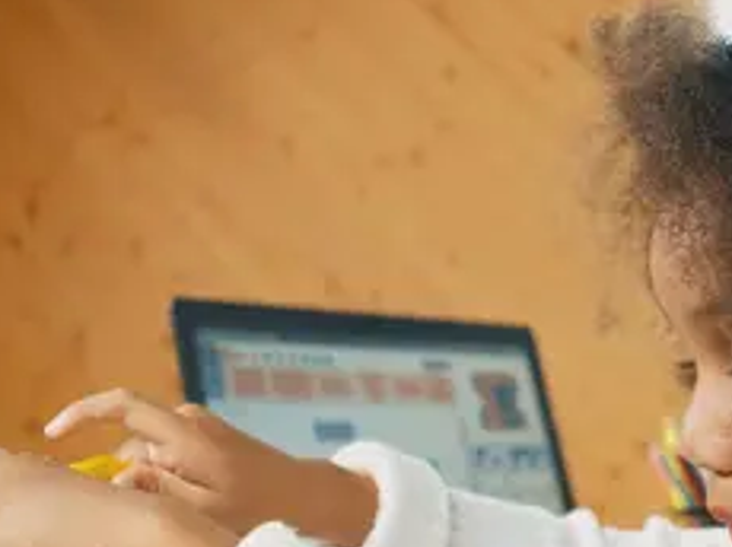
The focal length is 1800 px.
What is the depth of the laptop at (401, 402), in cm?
140.6
